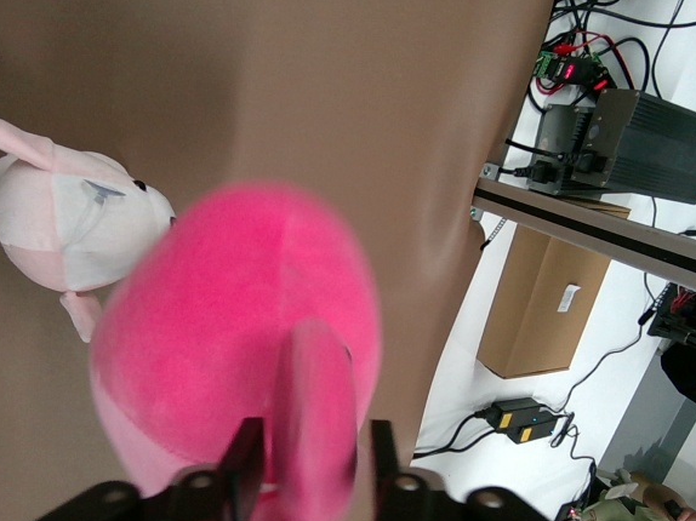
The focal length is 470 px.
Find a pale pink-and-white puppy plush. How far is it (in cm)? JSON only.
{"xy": [58, 216], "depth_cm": 29.2}
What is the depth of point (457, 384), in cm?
81.3
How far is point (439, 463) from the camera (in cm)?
87.8
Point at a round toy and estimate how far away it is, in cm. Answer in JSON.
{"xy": [223, 321], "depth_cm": 18.7}
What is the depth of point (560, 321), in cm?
77.7
